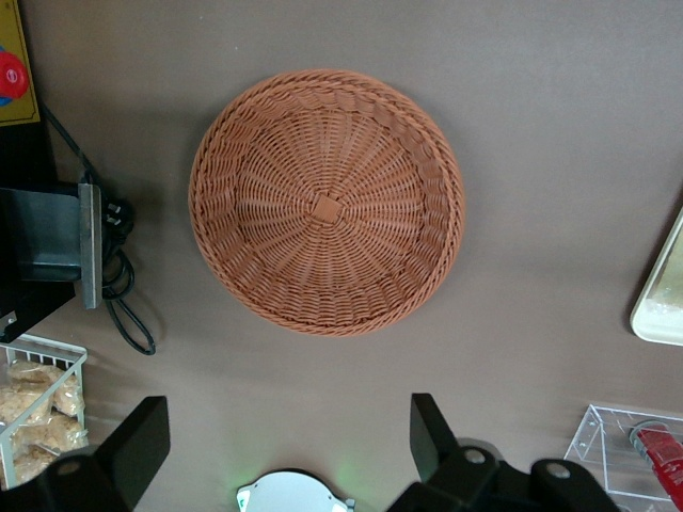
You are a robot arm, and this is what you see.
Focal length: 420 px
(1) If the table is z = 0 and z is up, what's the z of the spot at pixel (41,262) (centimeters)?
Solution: 7.0 cm
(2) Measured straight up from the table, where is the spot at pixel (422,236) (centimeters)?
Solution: 2.3 cm
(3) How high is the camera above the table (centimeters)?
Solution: 47.2 cm
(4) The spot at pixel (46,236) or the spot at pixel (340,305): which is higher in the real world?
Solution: the spot at pixel (46,236)
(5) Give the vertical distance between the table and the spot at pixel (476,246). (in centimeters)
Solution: 0.0 cm
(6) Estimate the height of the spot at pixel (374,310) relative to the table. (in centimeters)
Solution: 4.5 cm
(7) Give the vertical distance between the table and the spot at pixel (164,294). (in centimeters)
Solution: 0.0 cm
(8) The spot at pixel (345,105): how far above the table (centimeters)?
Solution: 2.2 cm
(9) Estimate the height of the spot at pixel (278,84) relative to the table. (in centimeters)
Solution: 4.4 cm
